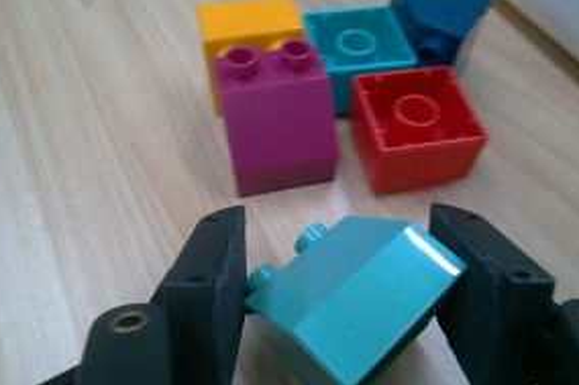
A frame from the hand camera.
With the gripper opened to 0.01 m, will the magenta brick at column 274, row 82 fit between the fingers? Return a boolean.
False

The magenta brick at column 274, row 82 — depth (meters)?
Around 0.125 m.

